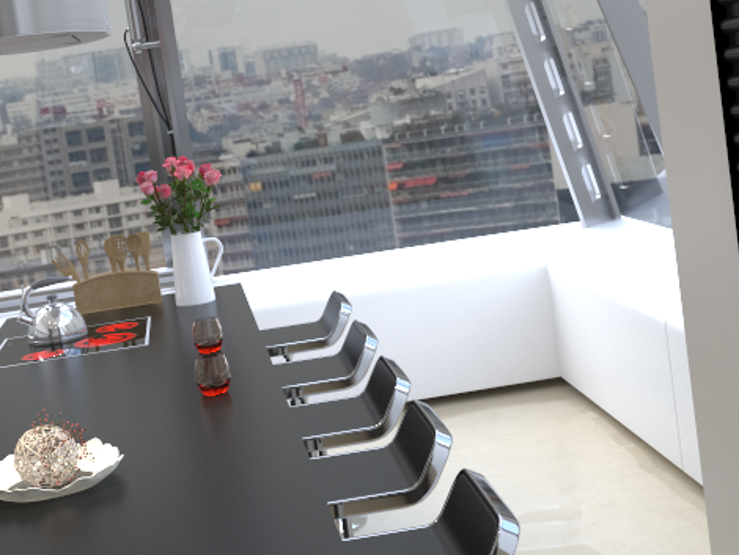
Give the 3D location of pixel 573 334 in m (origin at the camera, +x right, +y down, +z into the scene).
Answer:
(0.95, 0.26, 6.61)

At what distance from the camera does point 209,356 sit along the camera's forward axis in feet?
12.7

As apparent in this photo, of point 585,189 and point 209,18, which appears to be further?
point 585,189

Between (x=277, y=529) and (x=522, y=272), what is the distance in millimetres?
4456

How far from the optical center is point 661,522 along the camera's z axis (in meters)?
4.90

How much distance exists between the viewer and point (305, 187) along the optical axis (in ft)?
23.4

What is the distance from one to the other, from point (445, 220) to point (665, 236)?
1.26 metres

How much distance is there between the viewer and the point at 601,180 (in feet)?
24.1

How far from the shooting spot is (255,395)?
3.74 metres

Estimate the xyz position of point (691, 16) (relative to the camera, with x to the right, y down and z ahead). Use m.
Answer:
(0.37, -0.30, 1.62)

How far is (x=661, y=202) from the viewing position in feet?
21.4

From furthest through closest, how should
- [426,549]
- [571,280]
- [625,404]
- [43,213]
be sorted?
[43,213] > [571,280] > [625,404] > [426,549]

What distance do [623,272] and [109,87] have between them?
262 cm

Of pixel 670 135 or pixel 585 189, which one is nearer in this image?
pixel 670 135

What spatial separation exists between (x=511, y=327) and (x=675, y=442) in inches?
68.9

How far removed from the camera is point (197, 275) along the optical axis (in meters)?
5.53

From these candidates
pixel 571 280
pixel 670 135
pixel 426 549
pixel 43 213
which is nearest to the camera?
pixel 670 135

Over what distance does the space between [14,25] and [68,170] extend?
2.57 metres

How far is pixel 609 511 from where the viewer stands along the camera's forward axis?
5.08m

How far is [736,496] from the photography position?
5.72ft

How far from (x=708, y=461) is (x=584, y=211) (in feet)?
17.9

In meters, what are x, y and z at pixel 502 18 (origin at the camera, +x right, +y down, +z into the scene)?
(0.66, -1.30, 6.95)

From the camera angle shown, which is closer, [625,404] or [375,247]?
[625,404]
